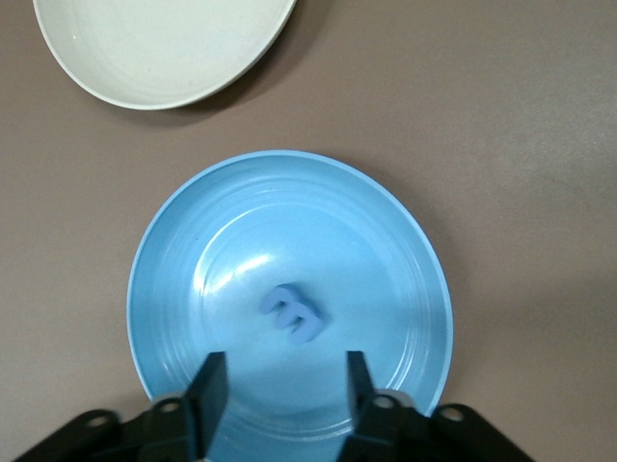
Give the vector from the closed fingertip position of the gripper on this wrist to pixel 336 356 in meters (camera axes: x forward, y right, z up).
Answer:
(0.063, 0.027, -0.016)

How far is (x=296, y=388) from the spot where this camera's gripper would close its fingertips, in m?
0.081

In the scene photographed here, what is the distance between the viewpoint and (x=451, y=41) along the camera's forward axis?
21.4cm

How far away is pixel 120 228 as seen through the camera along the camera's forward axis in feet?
0.895

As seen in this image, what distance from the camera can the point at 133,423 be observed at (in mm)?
114

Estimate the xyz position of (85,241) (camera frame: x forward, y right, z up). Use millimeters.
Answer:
(281, -171, -6)

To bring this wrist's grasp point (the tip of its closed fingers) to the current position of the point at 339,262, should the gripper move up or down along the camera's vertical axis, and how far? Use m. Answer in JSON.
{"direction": "up", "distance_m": 0.042}

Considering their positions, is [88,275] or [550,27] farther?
[88,275]

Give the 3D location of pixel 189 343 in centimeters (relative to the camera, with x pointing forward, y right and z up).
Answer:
(24.9, -8.1, -7.4)

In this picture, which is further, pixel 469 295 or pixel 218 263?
pixel 218 263

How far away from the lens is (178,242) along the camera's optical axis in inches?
9.47

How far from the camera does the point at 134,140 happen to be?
0.268 metres

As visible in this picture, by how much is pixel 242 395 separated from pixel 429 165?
18.7cm

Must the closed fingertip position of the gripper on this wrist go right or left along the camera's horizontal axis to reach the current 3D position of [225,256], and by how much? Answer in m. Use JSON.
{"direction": "left", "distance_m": 0.045}

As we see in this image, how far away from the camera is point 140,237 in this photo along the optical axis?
10.58 inches

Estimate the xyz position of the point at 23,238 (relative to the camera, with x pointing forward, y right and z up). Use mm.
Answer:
(296, -230, -5)

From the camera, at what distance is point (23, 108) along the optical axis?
293mm

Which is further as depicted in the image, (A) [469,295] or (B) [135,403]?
(B) [135,403]

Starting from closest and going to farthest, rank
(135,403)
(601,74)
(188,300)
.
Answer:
1. (601,74)
2. (188,300)
3. (135,403)

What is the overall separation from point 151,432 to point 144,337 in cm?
15.3

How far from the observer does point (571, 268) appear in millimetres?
202

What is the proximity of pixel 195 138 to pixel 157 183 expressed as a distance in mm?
43

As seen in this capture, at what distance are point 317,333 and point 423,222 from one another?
0.305 ft

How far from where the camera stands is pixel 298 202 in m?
0.231

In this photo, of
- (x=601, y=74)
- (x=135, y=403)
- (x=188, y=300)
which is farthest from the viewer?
(x=135, y=403)

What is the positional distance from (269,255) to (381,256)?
7.1 centimetres

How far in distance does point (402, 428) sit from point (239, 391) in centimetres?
16.2
